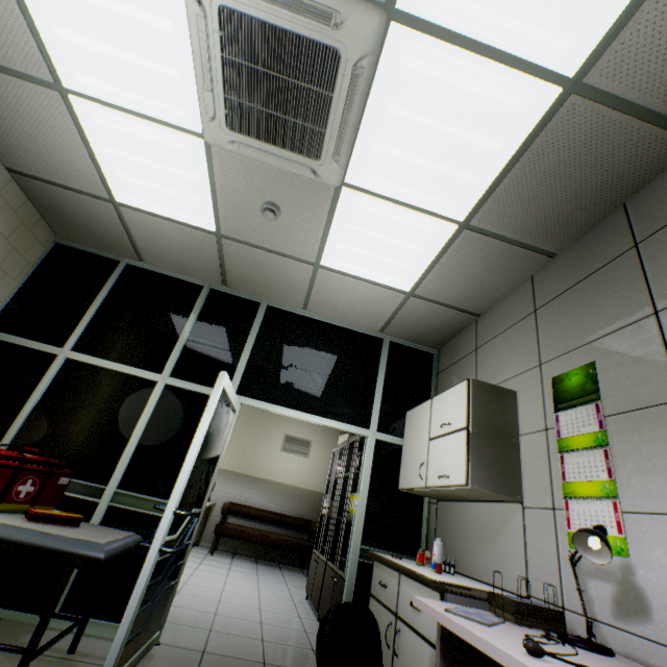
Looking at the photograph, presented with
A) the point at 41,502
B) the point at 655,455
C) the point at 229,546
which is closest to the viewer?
the point at 655,455

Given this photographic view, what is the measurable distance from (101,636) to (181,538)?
0.90 m

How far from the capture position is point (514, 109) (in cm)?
185

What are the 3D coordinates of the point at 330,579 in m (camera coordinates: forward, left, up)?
(3.95, 0.03, -2.92)

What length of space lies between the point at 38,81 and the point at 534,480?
4.34 m

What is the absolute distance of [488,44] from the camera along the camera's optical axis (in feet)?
5.36

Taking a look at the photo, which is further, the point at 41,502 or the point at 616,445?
the point at 41,502

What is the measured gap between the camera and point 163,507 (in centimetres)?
225

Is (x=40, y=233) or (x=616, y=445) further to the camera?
(x=40, y=233)

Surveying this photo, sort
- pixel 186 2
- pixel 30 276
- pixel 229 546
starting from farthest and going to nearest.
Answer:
pixel 229 546
pixel 30 276
pixel 186 2

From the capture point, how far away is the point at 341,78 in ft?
6.00

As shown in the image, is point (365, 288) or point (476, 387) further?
point (365, 288)

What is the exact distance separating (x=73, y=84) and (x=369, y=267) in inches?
99.9

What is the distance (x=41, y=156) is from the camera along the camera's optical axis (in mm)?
2859

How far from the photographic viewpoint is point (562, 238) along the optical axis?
2502 millimetres

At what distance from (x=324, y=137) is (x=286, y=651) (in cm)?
428

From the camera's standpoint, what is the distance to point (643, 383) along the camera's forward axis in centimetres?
174

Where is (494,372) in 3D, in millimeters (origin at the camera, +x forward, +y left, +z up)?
(3020, -1458, -354)

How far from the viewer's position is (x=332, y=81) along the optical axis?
185 centimetres

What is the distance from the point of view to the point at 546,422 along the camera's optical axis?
7.48ft

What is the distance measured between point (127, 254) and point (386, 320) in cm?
313

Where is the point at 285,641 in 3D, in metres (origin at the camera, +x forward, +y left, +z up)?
(3.27, 0.48, -3.02)

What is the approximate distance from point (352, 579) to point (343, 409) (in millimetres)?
1579
